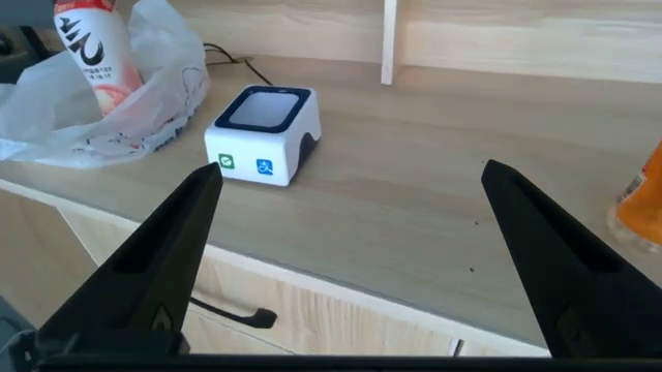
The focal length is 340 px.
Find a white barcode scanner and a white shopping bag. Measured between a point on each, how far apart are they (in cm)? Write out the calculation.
White barcode scanner: pixel (263, 134), depth ≈ 33.5 cm
White shopping bag: pixel (62, 114), depth ≈ 48.8 cm
Gap in the image plane ≈ 32.7 cm
Depth gap = 48.8 - 33.5 = 15.3 cm
Total distance = √(gap in the image plane² + depth gap²) = √(32.7² + 15.3²) = 36.1 cm
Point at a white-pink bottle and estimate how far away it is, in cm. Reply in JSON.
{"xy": [95, 57], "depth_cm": 37.5}
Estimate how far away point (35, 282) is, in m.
1.110
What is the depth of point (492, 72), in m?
0.582
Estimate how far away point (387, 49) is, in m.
0.540
